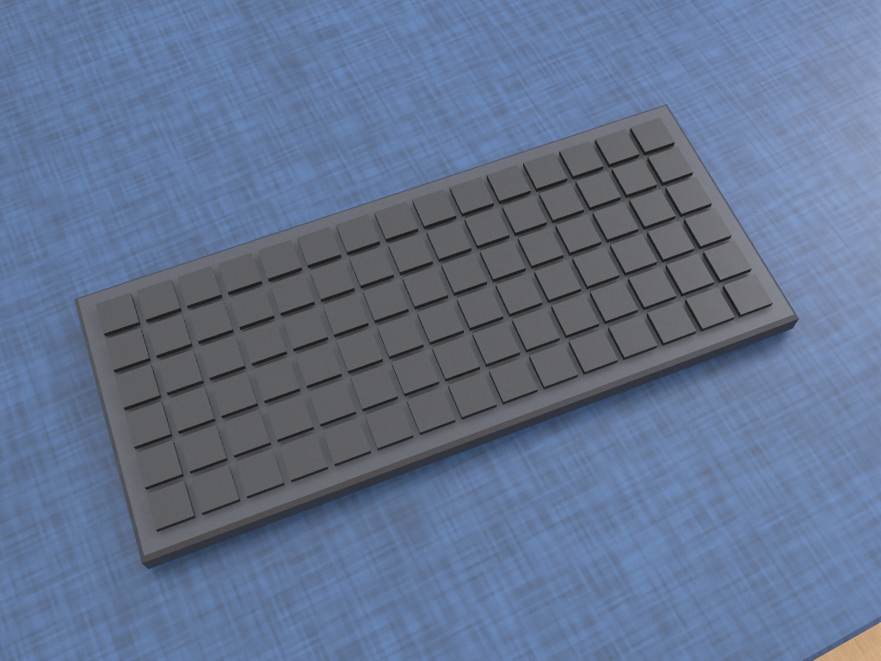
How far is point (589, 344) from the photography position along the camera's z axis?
44.7cm

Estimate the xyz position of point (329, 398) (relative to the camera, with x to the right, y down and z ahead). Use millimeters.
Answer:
(-47, 29, 437)

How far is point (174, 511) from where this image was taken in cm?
41.5

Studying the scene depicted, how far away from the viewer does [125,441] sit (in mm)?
433

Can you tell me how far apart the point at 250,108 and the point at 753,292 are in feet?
0.877

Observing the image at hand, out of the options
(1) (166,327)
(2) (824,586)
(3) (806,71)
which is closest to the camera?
(2) (824,586)

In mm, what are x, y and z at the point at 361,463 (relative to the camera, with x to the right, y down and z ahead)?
(-33, 56, 427)

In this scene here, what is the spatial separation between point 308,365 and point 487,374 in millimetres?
78

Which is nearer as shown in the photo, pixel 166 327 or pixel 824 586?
pixel 824 586

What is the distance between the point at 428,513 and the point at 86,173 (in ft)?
0.807

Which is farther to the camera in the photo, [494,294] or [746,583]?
[494,294]

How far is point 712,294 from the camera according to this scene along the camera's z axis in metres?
0.457

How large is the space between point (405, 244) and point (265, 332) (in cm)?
7.6

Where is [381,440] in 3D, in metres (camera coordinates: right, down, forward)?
(-0.025, 0.046, 0.428)

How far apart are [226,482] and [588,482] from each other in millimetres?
152

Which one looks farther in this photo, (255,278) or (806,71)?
(806,71)

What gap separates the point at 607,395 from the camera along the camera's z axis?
449 millimetres

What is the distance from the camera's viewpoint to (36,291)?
1.581ft

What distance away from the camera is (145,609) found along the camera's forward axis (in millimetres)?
415

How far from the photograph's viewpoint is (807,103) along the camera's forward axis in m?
0.525

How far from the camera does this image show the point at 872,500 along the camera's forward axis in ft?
1.414

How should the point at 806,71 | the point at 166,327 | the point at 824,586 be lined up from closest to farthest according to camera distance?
the point at 824,586 → the point at 166,327 → the point at 806,71

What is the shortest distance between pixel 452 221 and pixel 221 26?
0.606 ft
